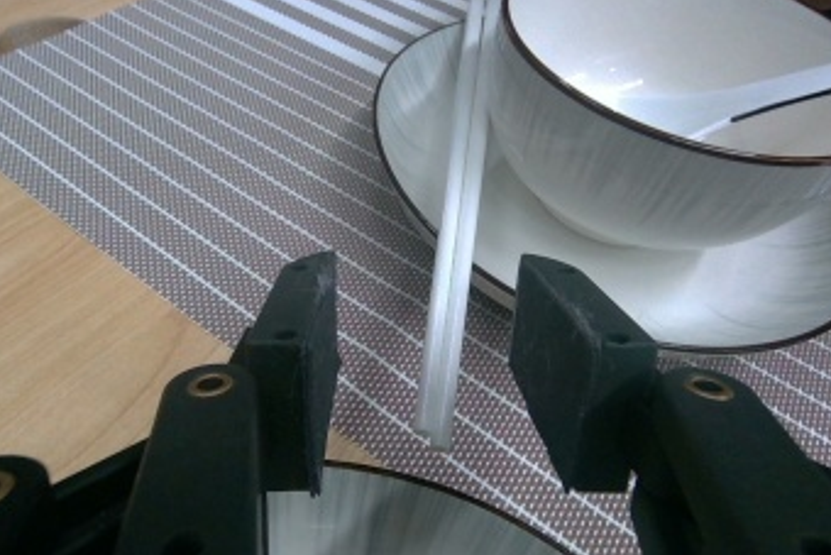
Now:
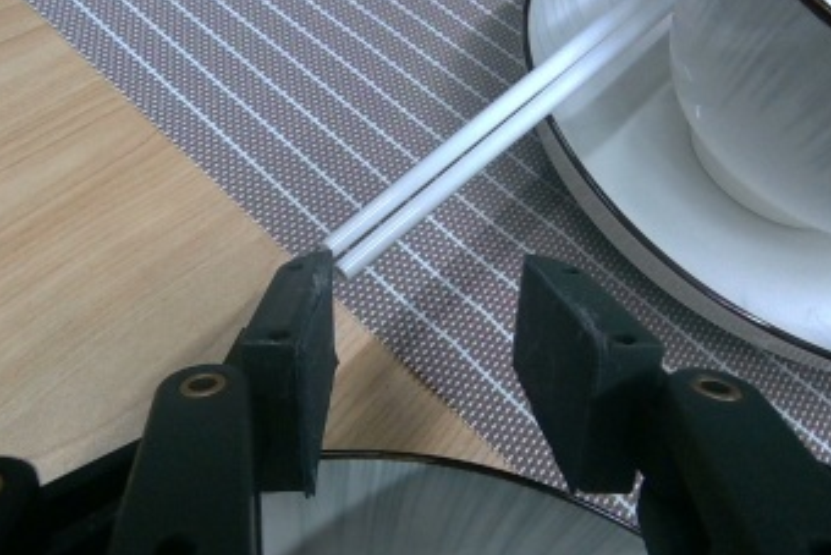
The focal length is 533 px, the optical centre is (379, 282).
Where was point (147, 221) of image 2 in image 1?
[69, 310]
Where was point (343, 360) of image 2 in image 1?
hidden
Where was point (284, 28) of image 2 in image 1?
[187, 137]
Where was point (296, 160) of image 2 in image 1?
[201, 244]
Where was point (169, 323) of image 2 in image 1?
[90, 395]
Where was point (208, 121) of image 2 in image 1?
[122, 220]
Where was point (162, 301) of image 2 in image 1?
[83, 377]
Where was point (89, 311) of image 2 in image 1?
[16, 394]
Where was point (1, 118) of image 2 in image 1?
out of view
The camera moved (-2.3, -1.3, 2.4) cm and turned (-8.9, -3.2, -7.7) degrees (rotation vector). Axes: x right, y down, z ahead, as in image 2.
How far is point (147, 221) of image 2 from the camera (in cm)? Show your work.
Same point in image 1: (69, 310)
Lens distortion: small
With the camera's turn undone = (69, 310) rotated by (8.9, 3.2, 7.7) degrees = (109, 189)
Shift in x = 109 − 147 = -38 px
Pixels from centre = 109 − 379 = -270 px
Depth = (focal length × move right − pixels from centre × move ahead) ÷ shift = (533 × (-2.3) − (-270) × 2.4) ÷ (-38) = (-1225.9 − (-648)) ÷ (-38) = -577.9 ÷ (-38) = 15.2 cm
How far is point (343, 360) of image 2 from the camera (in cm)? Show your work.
Same point in image 1: hidden, so can't triangulate
Depth by eye ≈ 13.3 cm
